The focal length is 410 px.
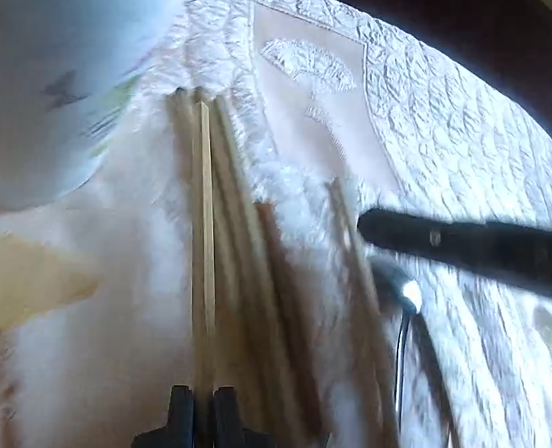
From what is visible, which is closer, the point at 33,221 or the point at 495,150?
the point at 33,221

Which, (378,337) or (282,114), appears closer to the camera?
(378,337)

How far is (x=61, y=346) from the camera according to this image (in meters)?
0.12

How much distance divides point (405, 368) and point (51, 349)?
0.16 meters

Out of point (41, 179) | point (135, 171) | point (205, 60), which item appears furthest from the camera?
point (205, 60)

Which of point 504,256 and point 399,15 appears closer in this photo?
point 504,256

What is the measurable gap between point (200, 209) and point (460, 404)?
17.3 centimetres

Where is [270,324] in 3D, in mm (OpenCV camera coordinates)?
(-2, 41, 166)

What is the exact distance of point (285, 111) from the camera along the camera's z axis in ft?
0.84

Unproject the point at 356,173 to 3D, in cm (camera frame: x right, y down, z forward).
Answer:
(5.2, -3.3, 26.0)

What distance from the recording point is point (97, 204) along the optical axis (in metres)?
0.17

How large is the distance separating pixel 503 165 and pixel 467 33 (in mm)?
749

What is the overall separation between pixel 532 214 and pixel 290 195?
1.109 ft

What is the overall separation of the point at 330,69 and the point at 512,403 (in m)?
0.26

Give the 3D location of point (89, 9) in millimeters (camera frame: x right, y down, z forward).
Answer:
(-42, -56, 85)

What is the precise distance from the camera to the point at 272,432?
140 mm

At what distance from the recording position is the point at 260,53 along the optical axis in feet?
0.87

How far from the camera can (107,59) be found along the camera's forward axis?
107 millimetres

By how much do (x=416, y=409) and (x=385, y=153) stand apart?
0.18m

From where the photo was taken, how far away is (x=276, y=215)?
0.673 feet

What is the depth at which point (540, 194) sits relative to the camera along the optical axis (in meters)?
0.42

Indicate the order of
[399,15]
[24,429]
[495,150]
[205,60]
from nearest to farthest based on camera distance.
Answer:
[24,429] < [205,60] < [495,150] < [399,15]

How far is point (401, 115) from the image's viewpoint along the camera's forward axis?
0.32 meters
